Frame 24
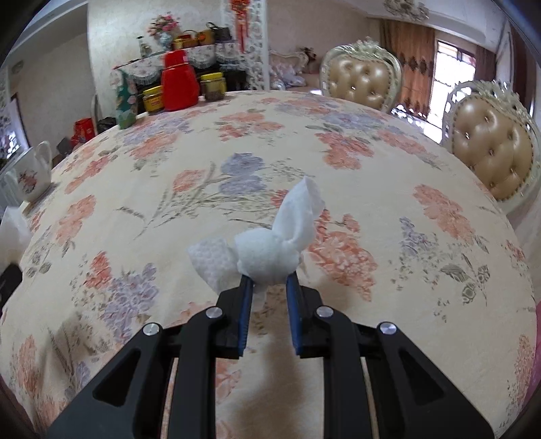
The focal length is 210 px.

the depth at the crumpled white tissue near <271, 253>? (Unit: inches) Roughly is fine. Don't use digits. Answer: four inches
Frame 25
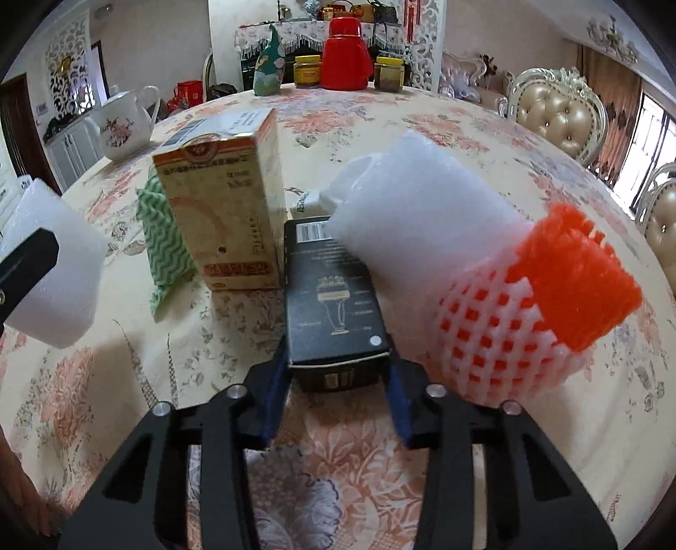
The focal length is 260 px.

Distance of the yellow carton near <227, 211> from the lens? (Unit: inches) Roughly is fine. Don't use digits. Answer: four inches
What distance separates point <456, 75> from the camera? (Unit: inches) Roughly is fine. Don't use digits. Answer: eighty-five inches
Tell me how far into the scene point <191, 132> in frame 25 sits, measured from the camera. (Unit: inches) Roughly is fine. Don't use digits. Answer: four inches
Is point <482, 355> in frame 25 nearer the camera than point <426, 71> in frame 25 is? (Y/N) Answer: Y
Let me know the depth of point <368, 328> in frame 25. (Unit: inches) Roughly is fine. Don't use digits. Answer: four inches
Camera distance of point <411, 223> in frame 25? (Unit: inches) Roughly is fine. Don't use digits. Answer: four inches
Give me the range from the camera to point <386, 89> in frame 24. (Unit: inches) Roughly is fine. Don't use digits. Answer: thirty-two inches
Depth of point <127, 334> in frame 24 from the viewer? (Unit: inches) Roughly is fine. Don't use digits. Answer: five inches
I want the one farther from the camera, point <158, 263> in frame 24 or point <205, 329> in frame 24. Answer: point <158, 263> in frame 24
